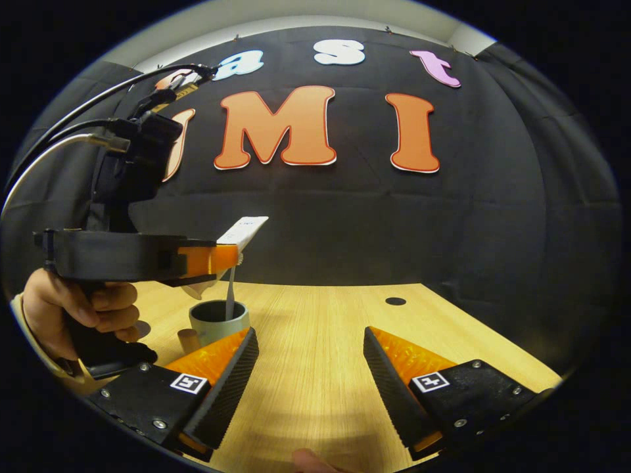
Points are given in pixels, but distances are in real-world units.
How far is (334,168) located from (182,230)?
52.4 cm

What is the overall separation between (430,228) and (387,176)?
0.208m

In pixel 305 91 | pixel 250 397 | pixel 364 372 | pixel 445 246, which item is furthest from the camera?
pixel 445 246

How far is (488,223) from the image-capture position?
51.1 centimetres

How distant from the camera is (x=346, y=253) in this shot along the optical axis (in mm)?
576

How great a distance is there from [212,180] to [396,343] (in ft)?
2.040

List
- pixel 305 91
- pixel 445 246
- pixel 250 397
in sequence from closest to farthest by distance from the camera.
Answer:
pixel 250 397, pixel 305 91, pixel 445 246

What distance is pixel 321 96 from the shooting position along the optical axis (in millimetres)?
469

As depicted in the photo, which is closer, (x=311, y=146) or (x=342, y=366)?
(x=342, y=366)

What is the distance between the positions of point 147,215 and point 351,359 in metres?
0.795

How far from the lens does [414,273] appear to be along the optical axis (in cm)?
57.6

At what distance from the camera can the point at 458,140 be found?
0.463 meters

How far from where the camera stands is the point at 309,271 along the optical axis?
594mm

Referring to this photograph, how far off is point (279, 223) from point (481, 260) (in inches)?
26.45

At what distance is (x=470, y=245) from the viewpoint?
536 mm

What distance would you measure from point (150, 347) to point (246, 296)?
0.308 m

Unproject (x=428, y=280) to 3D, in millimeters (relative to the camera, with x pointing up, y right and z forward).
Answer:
(-155, 355, 577)

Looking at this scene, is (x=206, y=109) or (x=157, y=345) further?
(x=206, y=109)

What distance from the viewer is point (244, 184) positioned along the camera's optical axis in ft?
1.788

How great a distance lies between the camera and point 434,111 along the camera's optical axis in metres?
0.450

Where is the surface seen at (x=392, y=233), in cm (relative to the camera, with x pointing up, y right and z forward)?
(1.0, 21.4, 55.4)

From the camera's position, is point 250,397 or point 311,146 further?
point 311,146

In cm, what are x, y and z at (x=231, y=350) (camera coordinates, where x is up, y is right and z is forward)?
(-8.0, -5.2, 10.5)
